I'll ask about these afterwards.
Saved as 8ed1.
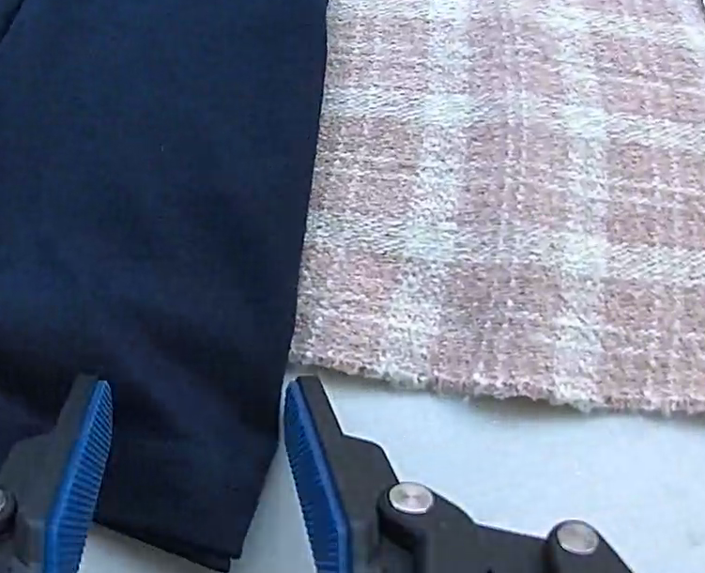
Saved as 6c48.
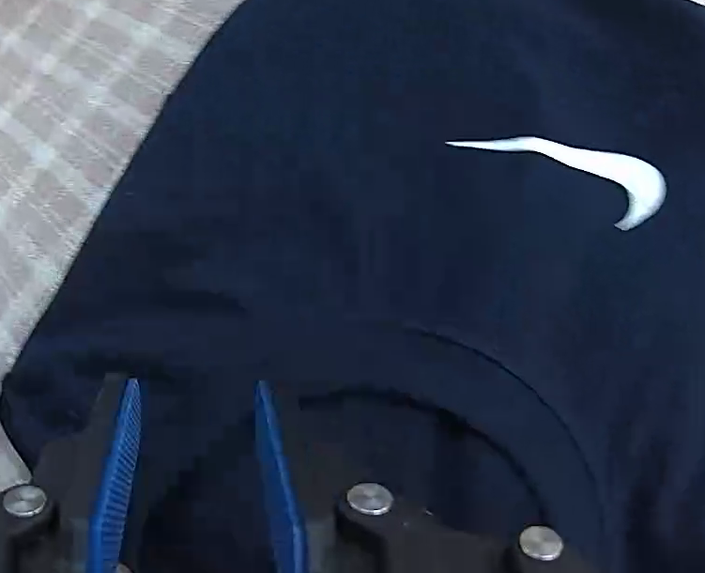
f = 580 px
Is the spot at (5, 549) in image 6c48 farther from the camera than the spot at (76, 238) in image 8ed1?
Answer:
nope
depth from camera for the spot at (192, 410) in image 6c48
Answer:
roughly 16.4 cm
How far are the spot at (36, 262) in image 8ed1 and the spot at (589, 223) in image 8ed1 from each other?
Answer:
roughly 14.8 cm
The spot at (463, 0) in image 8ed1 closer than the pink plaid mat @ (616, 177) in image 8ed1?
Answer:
nope
